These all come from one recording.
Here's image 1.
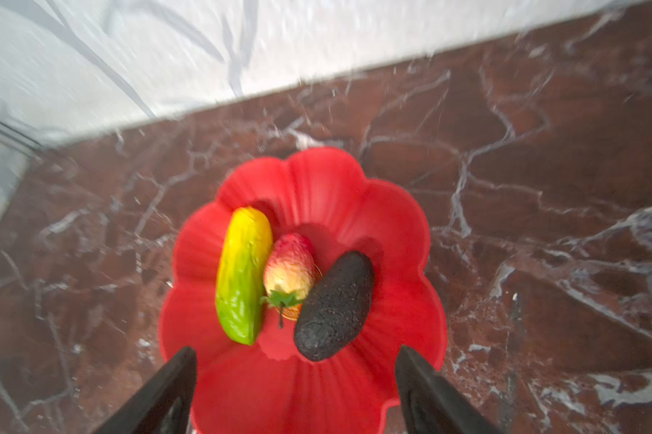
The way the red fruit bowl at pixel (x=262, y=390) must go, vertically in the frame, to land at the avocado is up.
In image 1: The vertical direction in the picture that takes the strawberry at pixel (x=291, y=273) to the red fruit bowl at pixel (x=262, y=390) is down.
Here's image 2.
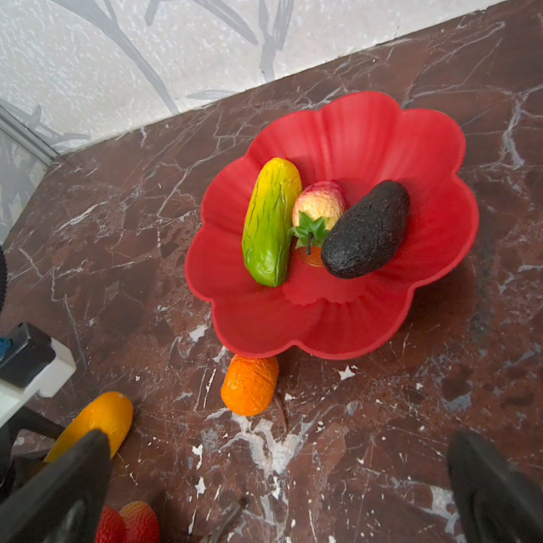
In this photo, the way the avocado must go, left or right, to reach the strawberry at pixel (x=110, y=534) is left.
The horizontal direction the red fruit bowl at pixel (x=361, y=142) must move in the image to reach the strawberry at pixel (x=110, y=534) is left.
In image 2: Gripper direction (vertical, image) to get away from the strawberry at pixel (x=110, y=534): up.
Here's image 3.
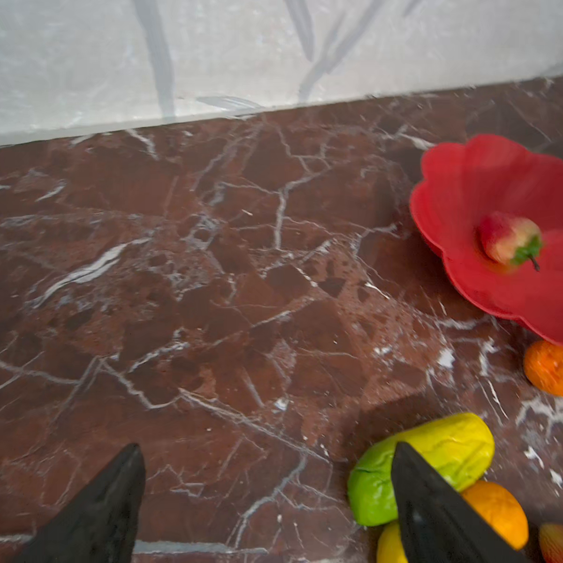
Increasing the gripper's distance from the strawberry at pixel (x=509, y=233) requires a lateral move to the left.
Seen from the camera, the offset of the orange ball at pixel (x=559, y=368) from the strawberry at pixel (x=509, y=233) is 0.3 centimetres right, 12.3 centimetres down and 5.6 centimetres back.
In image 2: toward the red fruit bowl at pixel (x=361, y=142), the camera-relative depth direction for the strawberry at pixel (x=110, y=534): farther
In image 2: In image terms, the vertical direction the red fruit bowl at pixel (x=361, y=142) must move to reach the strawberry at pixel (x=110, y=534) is down.
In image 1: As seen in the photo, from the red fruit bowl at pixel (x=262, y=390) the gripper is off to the right.
